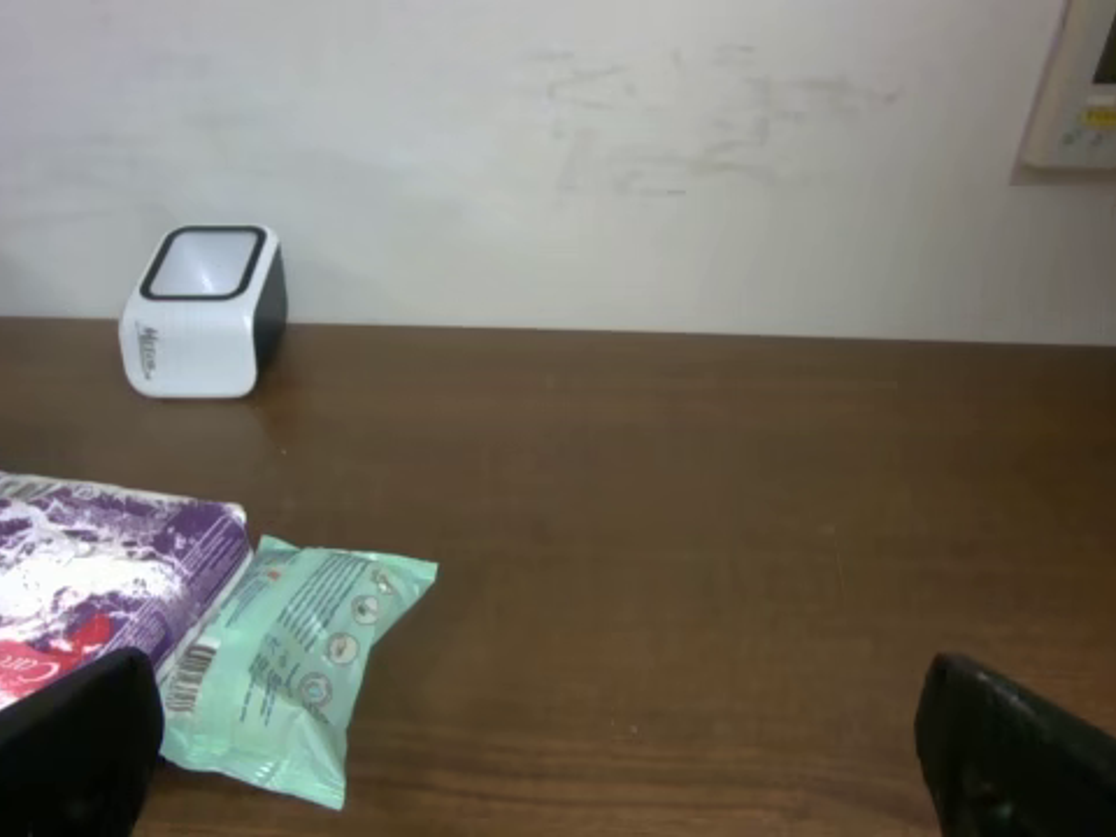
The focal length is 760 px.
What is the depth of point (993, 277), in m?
0.584
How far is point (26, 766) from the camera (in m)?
0.072
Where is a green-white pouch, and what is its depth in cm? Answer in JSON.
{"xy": [261, 689], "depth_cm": 25.6}
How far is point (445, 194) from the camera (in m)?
0.576
